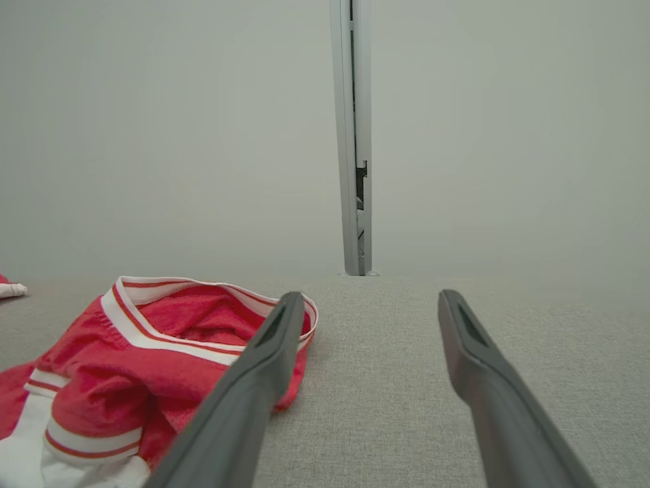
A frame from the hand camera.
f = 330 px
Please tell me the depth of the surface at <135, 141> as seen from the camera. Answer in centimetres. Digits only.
79.4

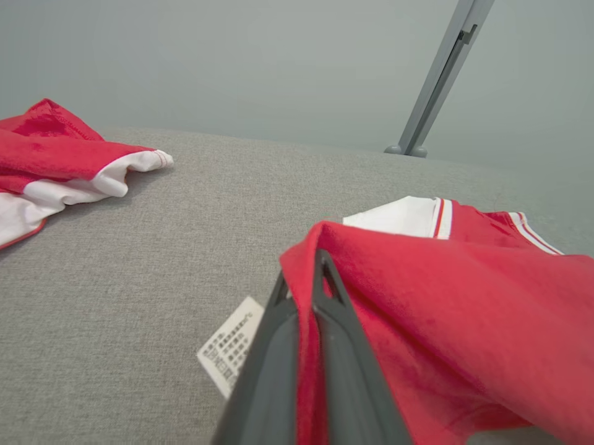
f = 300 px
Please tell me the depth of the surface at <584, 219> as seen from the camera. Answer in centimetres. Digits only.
37.1

